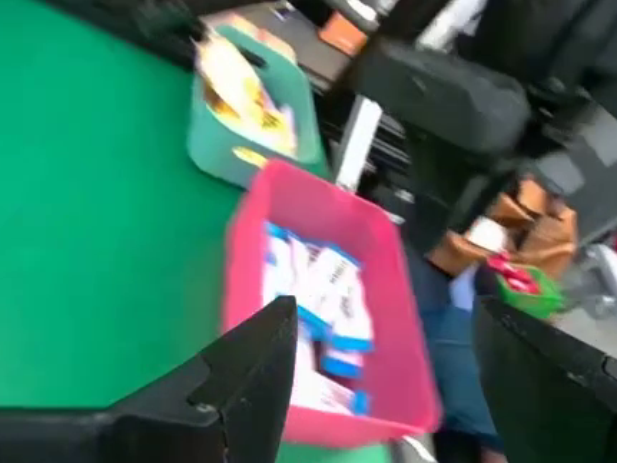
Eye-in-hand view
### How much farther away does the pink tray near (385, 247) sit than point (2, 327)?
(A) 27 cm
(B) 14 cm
(B)

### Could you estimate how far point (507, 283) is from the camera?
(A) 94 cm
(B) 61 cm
(A)

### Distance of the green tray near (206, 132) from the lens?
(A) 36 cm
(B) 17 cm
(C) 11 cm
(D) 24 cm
(A)

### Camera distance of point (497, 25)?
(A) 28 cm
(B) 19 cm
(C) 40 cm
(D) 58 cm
(B)

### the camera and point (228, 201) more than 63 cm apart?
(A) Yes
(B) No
(B)

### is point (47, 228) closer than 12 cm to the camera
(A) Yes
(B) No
(B)

